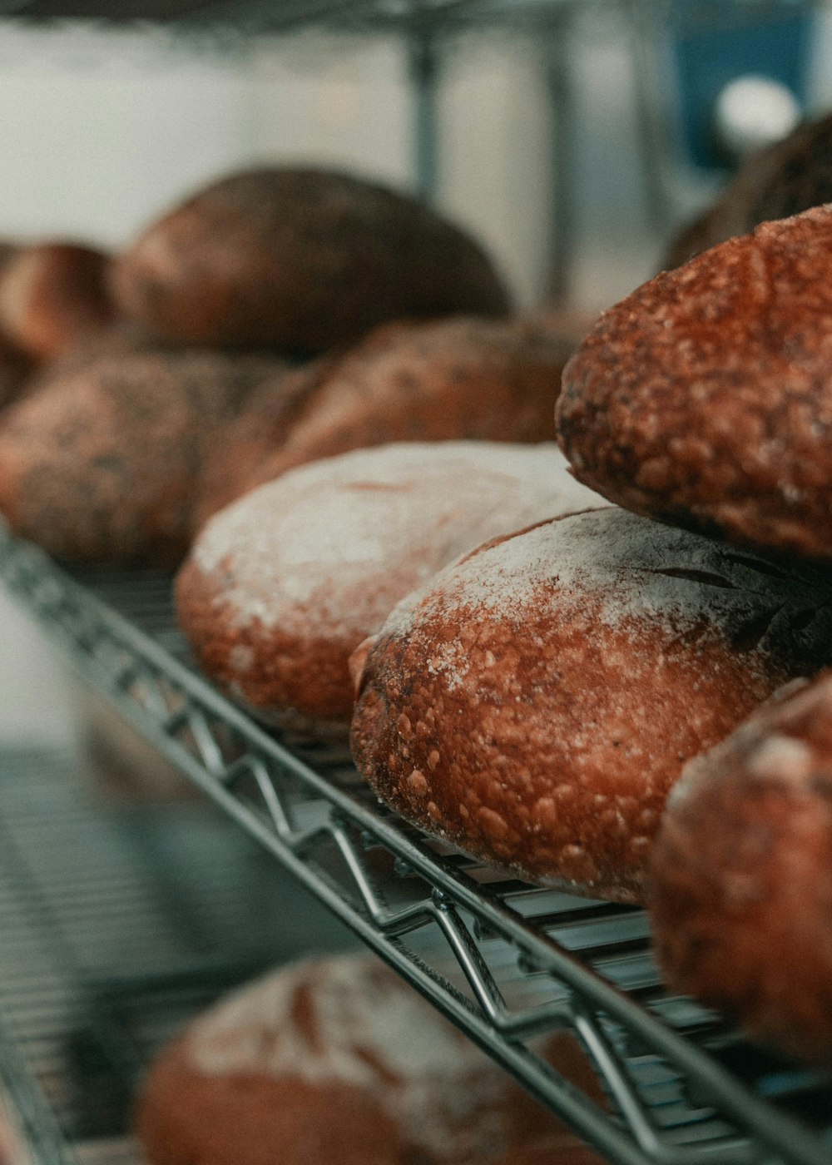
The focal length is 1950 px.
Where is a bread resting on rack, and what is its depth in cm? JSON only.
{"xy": [576, 690], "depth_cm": 66.6}
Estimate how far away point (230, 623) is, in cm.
83.3
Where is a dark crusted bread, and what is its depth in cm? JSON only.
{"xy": [299, 262], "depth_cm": 116.1}
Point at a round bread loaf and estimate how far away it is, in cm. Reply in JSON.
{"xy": [348, 561], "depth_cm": 82.5}
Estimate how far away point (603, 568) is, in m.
0.695
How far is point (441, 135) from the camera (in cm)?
154.0
